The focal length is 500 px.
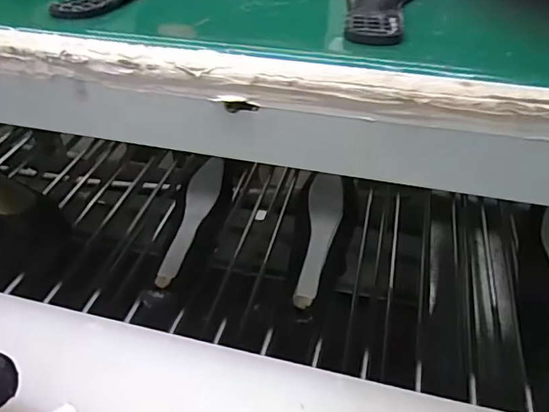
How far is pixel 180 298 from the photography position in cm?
68.5

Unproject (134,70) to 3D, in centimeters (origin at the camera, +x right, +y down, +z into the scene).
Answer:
(-11.9, -11.4, 42.1)

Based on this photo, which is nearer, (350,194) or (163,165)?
(350,194)

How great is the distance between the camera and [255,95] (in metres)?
0.408

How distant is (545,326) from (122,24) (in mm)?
599

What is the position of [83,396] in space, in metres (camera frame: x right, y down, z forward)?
(-0.202, 0.200, 0.518)

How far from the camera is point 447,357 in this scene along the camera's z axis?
0.898 meters

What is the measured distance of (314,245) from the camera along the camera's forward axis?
69.7cm

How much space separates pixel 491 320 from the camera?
0.922 meters

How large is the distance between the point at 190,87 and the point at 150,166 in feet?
2.866

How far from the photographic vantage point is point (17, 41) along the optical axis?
0.444 metres

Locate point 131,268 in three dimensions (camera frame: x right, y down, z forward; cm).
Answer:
(-29.6, 12.9, 102.4)

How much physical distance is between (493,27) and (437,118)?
18.3 centimetres

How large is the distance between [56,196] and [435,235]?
35.43 inches

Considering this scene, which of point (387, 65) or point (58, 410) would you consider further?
point (58, 410)

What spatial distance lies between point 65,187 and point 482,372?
1003 mm

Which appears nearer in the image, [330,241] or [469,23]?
[469,23]

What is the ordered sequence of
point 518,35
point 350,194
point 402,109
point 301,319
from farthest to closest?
point 350,194
point 301,319
point 518,35
point 402,109

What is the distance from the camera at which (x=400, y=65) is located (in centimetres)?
43.2

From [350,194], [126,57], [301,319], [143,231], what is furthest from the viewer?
[143,231]

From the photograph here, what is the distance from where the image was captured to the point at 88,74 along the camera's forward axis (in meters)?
0.432

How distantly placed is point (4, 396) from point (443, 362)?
720 mm

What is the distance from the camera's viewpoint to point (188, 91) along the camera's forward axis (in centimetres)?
42.1
